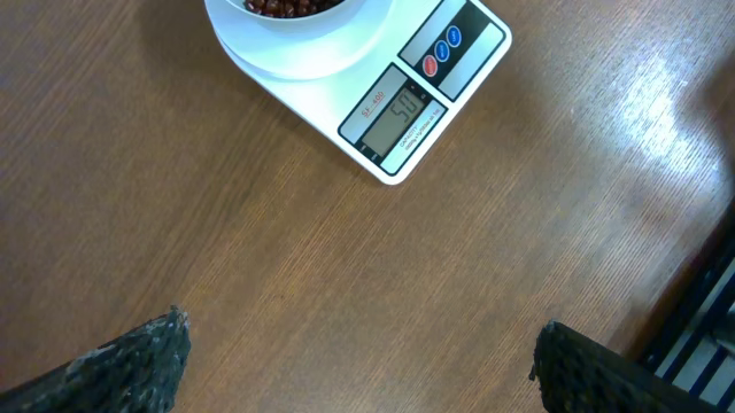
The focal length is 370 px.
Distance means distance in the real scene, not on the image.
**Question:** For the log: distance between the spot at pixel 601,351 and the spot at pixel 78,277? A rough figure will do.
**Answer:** 37 centimetres

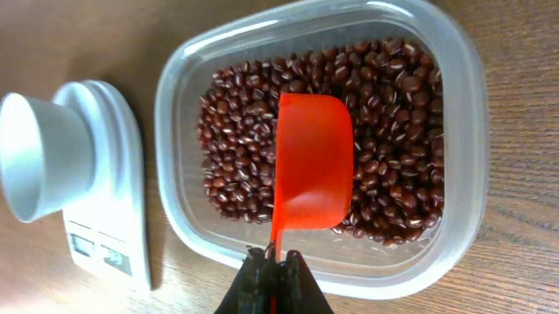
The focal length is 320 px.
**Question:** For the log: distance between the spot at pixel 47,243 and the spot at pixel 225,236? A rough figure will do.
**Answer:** 48 centimetres

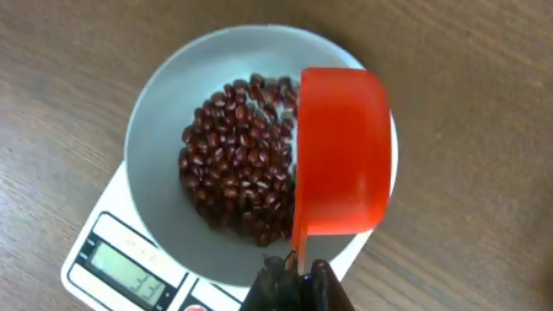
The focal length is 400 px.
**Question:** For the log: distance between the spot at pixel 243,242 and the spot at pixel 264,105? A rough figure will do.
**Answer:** 8 centimetres

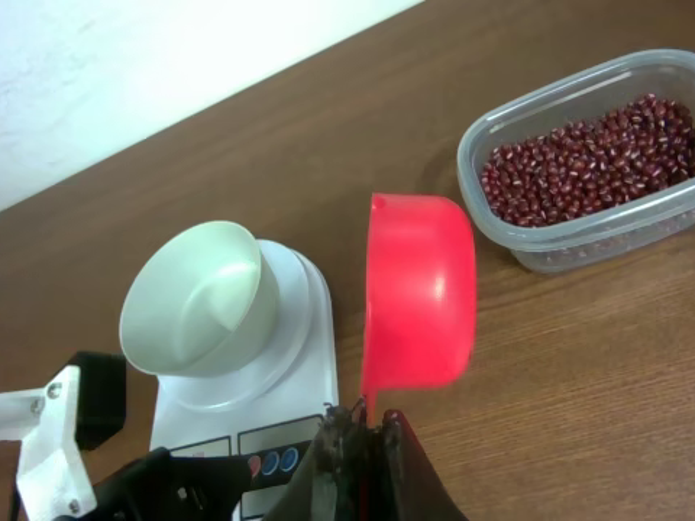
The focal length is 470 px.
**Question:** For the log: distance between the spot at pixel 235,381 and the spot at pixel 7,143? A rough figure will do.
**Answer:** 55 centimetres

